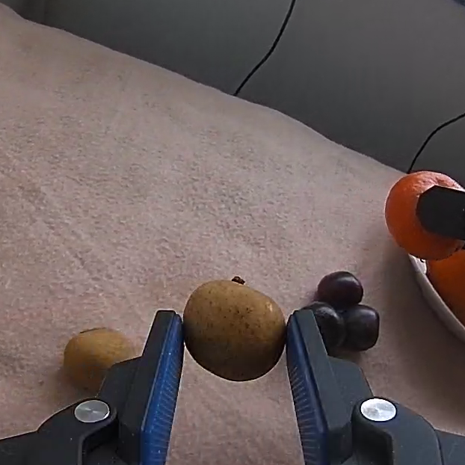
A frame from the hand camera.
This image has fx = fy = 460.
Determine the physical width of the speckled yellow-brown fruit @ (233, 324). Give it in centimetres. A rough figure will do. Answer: 3 cm.
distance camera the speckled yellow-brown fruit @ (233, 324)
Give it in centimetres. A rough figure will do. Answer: 12 cm.
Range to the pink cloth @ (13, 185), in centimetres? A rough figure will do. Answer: 21 cm.
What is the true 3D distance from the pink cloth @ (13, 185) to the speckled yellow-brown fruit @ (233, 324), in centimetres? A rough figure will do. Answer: 15 cm.
